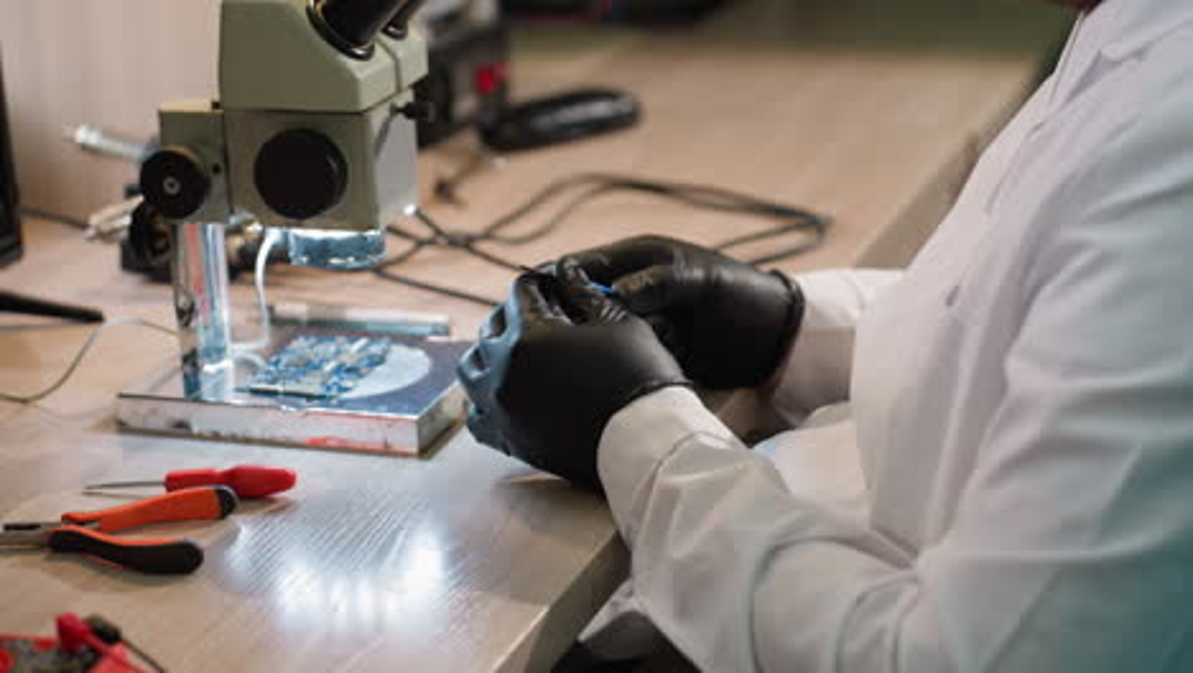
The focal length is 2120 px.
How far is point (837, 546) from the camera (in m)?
1.252
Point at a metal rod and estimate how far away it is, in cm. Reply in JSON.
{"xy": [202, 309], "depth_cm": 146.4}
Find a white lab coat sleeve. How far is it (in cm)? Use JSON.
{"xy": [827, 337], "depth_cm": 158.2}
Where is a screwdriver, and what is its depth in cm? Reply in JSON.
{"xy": [220, 477], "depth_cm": 133.0}
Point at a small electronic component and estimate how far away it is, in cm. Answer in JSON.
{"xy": [319, 365], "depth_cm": 146.0}
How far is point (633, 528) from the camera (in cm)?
130.3
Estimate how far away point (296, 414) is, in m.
1.394
